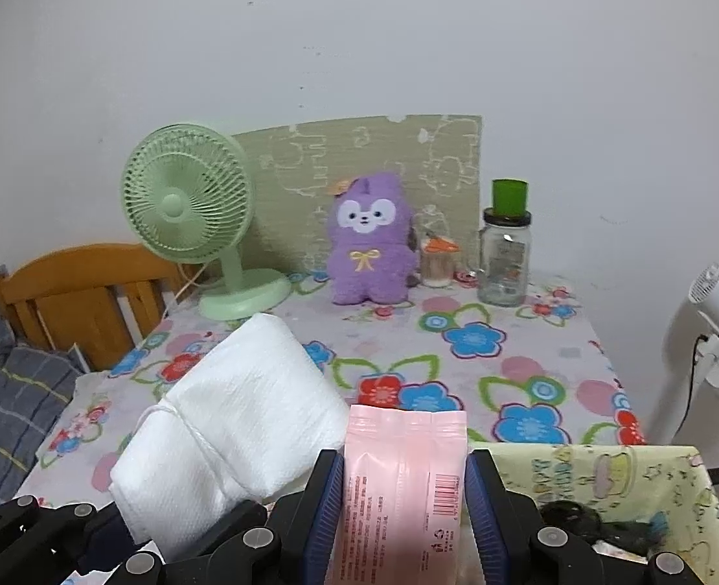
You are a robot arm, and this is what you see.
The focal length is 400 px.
camera to the surface at <194, 302> distance pls
[cm] Number only.
Answer: 71.3
camera to the green desk fan located at <194, 209> distance pls
[cm] Number only.
Answer: 51.1
camera to the surface at <234, 538> distance pls
[cm] Number only.
Answer: 7.1
